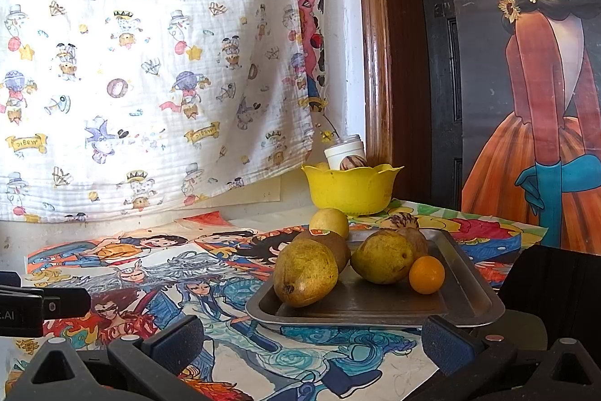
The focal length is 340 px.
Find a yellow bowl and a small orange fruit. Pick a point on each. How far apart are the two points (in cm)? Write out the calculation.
Yellow bowl: pixel (352, 189), depth ≈ 64.4 cm
Small orange fruit: pixel (426, 274), depth ≈ 29.2 cm
Gap in the image plane ≈ 12.7 cm
Depth gap = 64.4 - 29.2 = 35.2 cm
Total distance = √(gap in the image plane² + depth gap²) = √(12.7² + 35.2²) = 37.4 cm
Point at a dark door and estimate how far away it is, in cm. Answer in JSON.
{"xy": [572, 302], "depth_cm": 67.8}
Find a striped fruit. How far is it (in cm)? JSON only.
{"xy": [353, 162], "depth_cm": 61.8}
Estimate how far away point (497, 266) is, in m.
0.339
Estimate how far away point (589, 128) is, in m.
0.599
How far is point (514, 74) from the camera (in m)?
0.706
